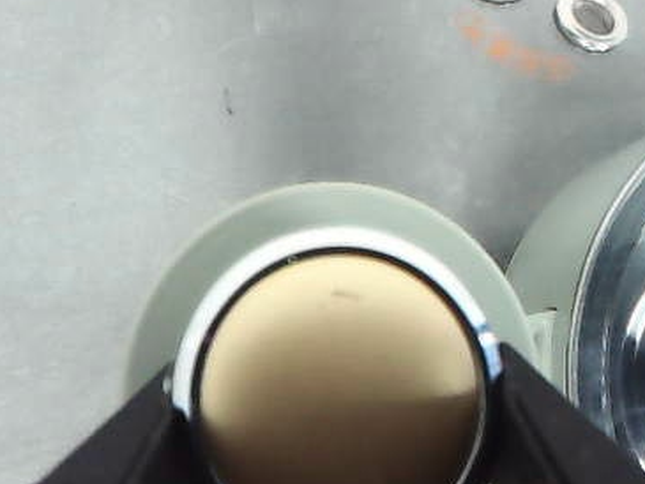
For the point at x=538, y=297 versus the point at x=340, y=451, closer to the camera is the point at x=340, y=451.
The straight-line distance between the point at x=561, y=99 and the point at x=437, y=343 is 34.7 centimeters.
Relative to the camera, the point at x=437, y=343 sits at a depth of 10.8 centimeters.
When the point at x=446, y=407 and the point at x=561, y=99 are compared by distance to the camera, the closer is the point at x=446, y=407.
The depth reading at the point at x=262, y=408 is 10.6 centimeters.
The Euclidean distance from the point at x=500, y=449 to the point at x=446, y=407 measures 1.1 centimeters.
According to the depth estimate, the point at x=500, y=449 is 11.1 centimeters from the camera.
